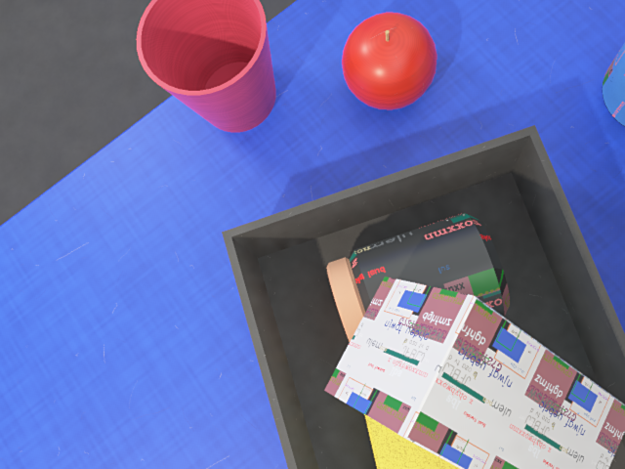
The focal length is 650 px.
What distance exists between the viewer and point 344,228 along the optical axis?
1.521ft

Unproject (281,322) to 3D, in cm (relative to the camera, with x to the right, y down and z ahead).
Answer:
(-2.2, 6.2, 45.8)

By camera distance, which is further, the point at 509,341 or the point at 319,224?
the point at 319,224

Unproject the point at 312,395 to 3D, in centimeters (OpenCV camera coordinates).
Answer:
(0.0, 10.9, 44.4)

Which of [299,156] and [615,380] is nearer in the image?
[615,380]

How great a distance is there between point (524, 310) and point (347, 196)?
147mm

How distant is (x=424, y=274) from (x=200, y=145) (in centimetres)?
21.3

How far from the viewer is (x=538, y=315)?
1.424 feet

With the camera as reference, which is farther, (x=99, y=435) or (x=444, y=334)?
(x=99, y=435)

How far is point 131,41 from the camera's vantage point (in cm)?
126.5

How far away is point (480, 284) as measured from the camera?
14.86 inches

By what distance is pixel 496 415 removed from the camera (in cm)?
29.4

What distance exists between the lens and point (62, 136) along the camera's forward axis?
124.2 cm

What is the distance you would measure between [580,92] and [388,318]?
25.2 cm

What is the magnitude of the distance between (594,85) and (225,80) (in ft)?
0.89

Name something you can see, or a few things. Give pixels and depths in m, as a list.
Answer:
- cup [211,58]: 0.493 m

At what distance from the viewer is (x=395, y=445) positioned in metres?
0.40

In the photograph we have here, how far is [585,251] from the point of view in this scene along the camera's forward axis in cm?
36.9
